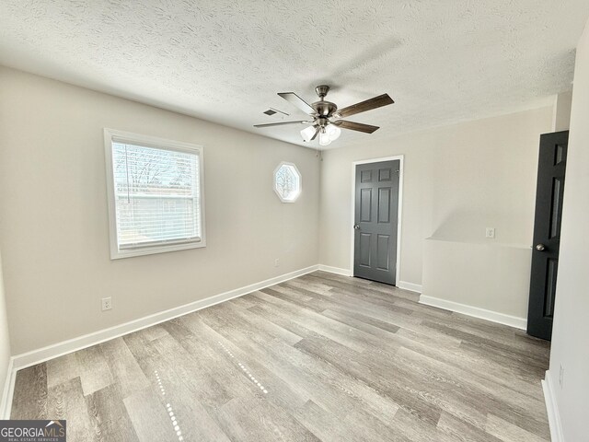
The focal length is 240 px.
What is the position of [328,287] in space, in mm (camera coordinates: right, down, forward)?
(547, 1087, 3955)

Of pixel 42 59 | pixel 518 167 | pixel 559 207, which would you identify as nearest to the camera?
pixel 42 59

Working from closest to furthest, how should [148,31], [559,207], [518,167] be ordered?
[148,31]
[559,207]
[518,167]

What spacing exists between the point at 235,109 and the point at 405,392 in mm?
3071

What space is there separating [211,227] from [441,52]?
294 centimetres

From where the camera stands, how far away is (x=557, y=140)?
89.5 inches

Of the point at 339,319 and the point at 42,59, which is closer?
the point at 42,59

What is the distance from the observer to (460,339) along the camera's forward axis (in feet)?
8.00

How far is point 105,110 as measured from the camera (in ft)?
7.74

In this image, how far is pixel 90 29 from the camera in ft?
4.88

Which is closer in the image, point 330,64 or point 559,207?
point 330,64

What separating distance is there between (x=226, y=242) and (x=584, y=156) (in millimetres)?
3380

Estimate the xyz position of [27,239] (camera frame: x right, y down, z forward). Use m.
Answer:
(-2.22, 0.16, 2.02)

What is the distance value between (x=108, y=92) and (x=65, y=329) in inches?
88.6

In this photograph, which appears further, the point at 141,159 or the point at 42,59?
the point at 141,159

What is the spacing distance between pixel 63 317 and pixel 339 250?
3.91 m

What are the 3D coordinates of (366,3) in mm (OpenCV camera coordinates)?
(389, -1173, 1309)

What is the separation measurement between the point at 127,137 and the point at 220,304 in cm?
227

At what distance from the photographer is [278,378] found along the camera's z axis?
6.22 ft

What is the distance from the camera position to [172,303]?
293 centimetres

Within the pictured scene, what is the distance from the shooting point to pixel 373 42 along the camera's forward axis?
163 cm

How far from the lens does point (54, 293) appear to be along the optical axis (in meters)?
2.16

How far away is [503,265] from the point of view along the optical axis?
108 inches
